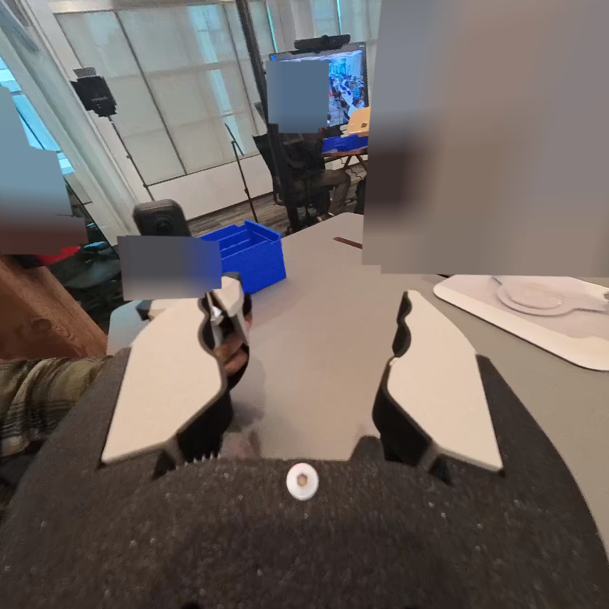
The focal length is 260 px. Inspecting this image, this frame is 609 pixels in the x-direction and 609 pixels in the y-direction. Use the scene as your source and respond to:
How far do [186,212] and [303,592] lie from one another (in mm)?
5189

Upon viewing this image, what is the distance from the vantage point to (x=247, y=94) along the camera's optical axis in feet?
14.681

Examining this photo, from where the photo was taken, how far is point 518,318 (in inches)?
13.65

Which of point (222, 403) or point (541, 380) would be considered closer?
point (222, 403)

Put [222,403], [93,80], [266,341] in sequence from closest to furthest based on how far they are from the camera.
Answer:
[222,403] < [266,341] < [93,80]

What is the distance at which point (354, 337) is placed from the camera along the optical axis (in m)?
0.388

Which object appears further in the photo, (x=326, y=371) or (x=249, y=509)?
(x=326, y=371)

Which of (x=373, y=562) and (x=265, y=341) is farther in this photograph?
(x=265, y=341)

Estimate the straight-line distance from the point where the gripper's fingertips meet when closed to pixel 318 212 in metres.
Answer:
2.797

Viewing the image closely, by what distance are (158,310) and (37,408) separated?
0.933 feet

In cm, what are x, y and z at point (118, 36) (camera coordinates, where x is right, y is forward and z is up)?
(-251.0, 345.3, 361.6)

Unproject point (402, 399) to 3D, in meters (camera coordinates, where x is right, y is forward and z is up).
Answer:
(0.027, 0.069, -0.026)

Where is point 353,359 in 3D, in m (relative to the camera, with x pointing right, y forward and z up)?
(0.068, 0.352, -0.076)

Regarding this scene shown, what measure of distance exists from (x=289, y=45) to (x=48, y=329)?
5851 millimetres

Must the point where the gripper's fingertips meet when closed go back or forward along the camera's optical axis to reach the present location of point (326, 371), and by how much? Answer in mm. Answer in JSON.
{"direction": "forward", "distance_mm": 201}

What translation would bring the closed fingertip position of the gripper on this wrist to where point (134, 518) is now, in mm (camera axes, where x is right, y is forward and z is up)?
(-29, -100, -46)

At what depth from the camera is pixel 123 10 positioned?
11.102ft

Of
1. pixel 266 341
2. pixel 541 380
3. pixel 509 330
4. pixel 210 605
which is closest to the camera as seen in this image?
pixel 210 605

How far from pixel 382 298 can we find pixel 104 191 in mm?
4821

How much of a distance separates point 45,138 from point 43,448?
5180mm

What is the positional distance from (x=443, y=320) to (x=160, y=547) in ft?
0.338

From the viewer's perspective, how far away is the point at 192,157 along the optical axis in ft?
14.407

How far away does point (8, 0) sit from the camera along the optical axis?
8.478 feet

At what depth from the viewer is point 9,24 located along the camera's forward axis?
2509mm

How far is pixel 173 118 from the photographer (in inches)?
160.33

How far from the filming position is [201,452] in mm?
69

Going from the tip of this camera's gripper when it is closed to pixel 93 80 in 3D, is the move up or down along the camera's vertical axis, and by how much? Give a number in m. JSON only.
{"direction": "up", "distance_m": 2.070}
